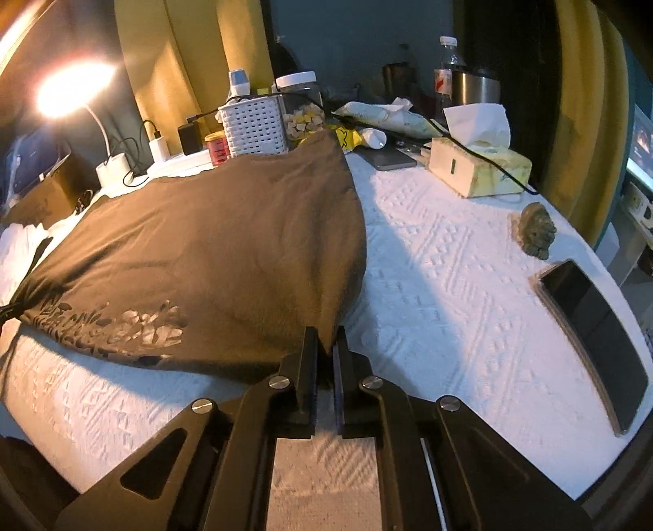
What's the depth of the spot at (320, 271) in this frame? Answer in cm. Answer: 16.1
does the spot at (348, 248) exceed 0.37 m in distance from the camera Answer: No.
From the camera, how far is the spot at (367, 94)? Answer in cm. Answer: 59.3
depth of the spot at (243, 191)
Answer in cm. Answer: 28.4
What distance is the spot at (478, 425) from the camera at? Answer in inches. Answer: 2.0
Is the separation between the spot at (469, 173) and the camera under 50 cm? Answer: Yes.
